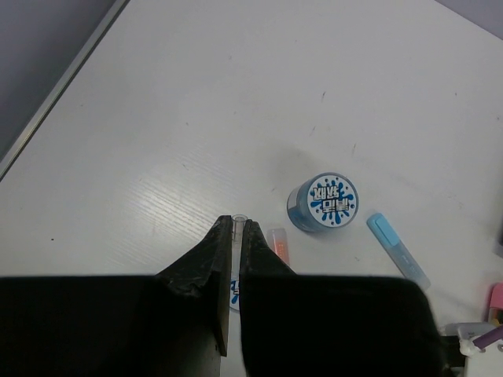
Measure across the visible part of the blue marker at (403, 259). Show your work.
Physical size ≈ 11.9 cm
Opposite edges: (371, 215), (424, 289)
Size in pixels = √((424 - 371)² + (289 - 215)²) = 91 px
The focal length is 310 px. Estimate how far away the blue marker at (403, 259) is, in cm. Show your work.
Distance from the camera = focal length · physical size / size in pixels = 310 · 11.9 / 91 = 40.5 cm
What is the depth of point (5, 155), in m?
0.362
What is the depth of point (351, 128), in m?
0.439
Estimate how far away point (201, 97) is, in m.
0.408
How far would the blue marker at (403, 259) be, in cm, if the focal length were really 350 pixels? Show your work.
Distance from the camera = focal length · physical size / size in pixels = 350 · 11.9 / 91 = 45.8 cm
